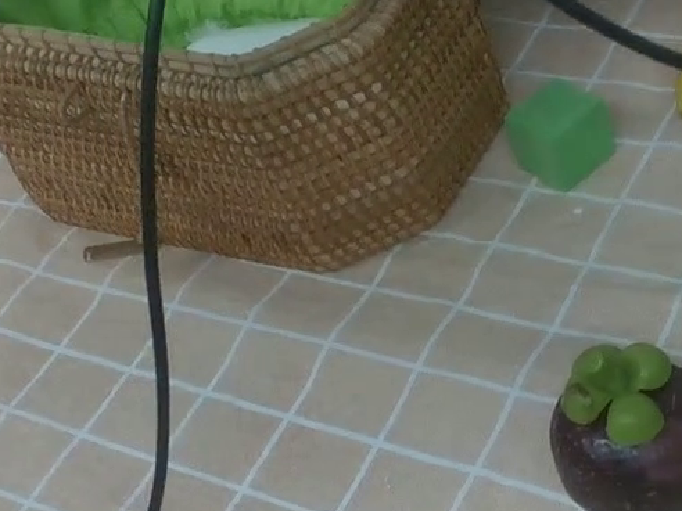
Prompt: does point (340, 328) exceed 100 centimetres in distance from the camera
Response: nope

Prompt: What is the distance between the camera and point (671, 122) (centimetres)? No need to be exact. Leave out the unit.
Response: 61

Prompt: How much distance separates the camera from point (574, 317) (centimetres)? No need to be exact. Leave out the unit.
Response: 55

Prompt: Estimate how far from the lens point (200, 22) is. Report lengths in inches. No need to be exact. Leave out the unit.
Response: 29

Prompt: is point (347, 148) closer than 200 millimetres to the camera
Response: nope

